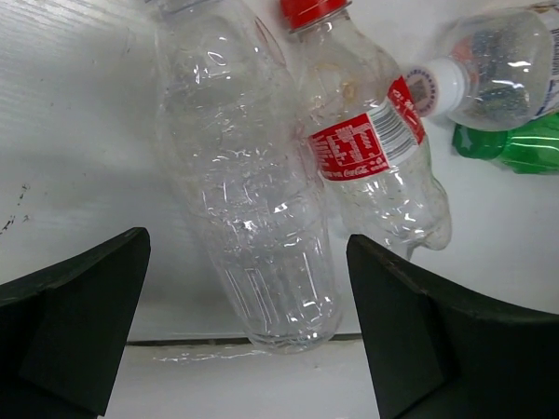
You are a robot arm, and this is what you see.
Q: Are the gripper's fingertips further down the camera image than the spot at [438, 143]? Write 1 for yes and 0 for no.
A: 1
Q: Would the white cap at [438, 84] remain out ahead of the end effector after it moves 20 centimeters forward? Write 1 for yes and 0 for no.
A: 0
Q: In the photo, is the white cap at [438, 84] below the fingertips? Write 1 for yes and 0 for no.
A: 0
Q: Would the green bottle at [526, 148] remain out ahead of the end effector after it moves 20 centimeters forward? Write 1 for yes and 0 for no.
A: 0
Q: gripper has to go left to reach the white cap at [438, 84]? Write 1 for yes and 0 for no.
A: 0
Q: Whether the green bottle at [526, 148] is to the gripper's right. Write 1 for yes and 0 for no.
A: 1
